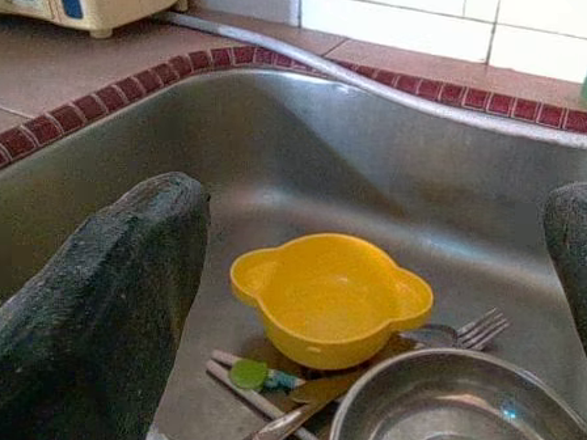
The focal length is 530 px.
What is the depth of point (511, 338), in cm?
39.8
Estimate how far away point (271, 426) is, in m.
0.331
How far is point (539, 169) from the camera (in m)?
0.395
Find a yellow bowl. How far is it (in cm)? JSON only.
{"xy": [330, 296], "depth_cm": 40.1}
